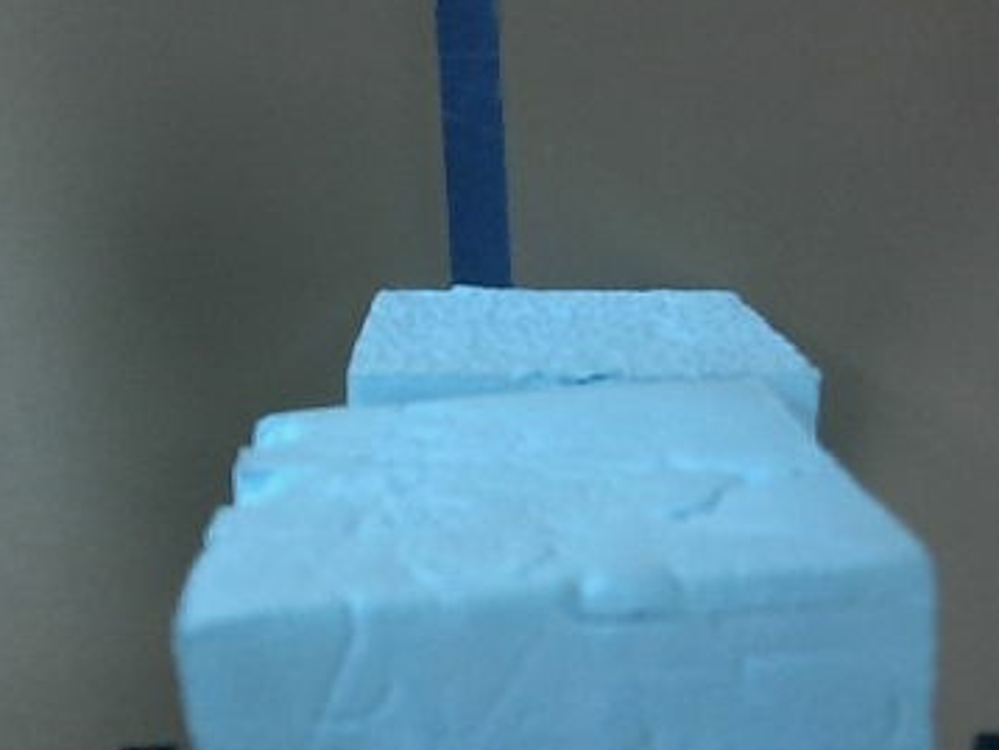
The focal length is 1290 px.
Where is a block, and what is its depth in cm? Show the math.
Position in the image: (464, 341)
Endpoints: (360, 337), (805, 361)
Size in the image = √((805 − 360)² + (361 − 337)²) = 446 px
Actual size ≈ 6.1 cm
Distance = focal length × actual size ÷ size in the image = 1290 × 6.1 ÷ 446 = 17.6 cm
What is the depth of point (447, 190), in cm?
21.3
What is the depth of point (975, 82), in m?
0.21
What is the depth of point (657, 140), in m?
0.21
